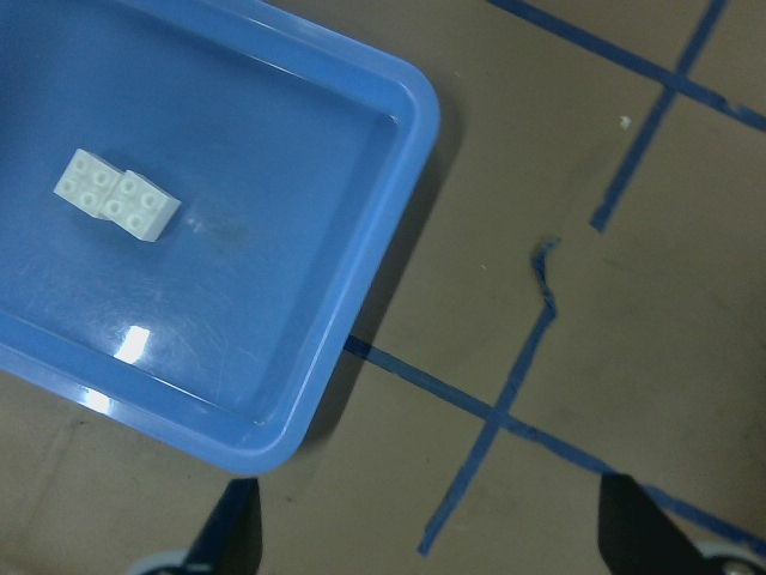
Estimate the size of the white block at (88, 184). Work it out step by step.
True size: about 3.2 cm
Edges: (77, 206), (102, 161)
Apparent size = sqrt((102 - 77)^2 + (206 - 161)^2) = 51 px
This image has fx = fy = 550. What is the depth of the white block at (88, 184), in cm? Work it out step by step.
Distance from the camera = focal length * true size / apparent size = 550 * 3.2 / 51 = 34.5 cm
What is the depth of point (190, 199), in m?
0.36
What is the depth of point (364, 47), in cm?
32.6
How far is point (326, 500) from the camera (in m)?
0.36
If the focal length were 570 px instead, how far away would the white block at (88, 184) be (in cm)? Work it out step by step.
Distance from the camera = focal length * true size / apparent size = 570 * 3.2 / 51 = 35.8 cm
